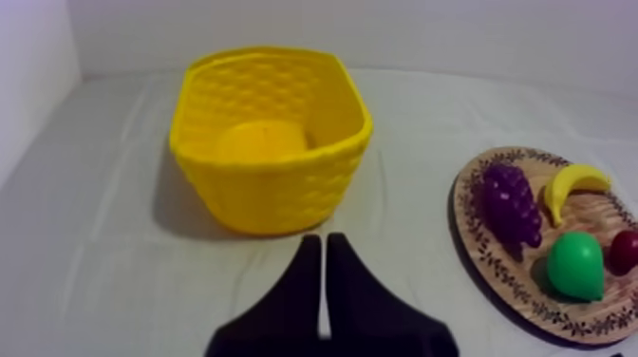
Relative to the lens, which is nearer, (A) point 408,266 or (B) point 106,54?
(A) point 408,266

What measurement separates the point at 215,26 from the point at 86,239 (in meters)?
0.448

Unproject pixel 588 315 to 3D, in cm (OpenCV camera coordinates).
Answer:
(28.9, 14.4, 29.6)

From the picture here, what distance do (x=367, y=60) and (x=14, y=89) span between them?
2.134 feet

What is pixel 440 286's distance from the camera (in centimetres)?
33.6

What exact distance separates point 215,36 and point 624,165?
809 mm

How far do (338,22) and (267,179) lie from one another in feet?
1.505

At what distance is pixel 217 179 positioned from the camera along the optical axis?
0.302m

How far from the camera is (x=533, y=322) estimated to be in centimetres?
29.1

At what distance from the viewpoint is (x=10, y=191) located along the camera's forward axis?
0.401 metres

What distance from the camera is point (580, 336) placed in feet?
0.902

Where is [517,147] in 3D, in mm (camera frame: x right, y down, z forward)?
(316, -53, 519)

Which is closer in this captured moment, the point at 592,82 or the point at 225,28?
the point at 225,28

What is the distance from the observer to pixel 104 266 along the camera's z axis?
0.330m

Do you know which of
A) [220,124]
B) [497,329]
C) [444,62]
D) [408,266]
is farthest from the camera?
[444,62]

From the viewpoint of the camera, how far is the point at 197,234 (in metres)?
0.374

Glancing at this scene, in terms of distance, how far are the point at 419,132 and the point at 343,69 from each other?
18.6cm

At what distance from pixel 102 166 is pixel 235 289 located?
0.948ft

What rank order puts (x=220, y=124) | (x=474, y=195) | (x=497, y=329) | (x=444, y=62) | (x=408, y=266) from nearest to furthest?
1. (x=497, y=329)
2. (x=408, y=266)
3. (x=474, y=195)
4. (x=220, y=124)
5. (x=444, y=62)

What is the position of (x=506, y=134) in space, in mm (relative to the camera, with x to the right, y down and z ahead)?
(318, -79, 560)

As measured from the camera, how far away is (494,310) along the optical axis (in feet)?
1.027

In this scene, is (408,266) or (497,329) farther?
(408,266)

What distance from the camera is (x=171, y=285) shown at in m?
0.322
